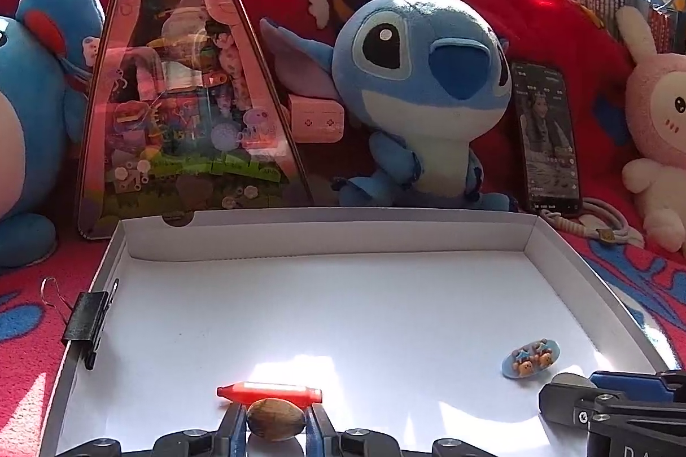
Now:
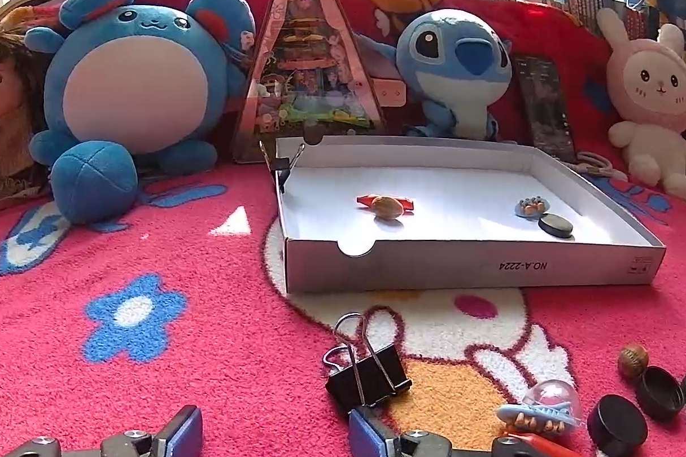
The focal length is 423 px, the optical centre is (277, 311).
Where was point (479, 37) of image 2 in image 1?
[469, 38]
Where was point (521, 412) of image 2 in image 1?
out of view
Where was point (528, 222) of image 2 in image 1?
[520, 391]
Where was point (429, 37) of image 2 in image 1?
[386, 34]
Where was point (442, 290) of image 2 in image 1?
out of view
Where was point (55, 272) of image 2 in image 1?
out of view
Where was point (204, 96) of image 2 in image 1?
[20, 155]
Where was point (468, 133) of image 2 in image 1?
[438, 188]
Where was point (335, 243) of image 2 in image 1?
out of view
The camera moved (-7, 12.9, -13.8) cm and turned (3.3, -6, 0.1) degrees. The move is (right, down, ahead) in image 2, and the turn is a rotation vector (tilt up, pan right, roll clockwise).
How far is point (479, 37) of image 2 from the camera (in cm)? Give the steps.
Same point in image 1: (469, 38)
Lens distortion: too large to triangulate
Estimated depth ≈ 34.8 cm
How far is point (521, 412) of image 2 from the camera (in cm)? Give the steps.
Same point in image 1: out of view, so can't triangulate
Estimated depth ≈ 14.8 cm
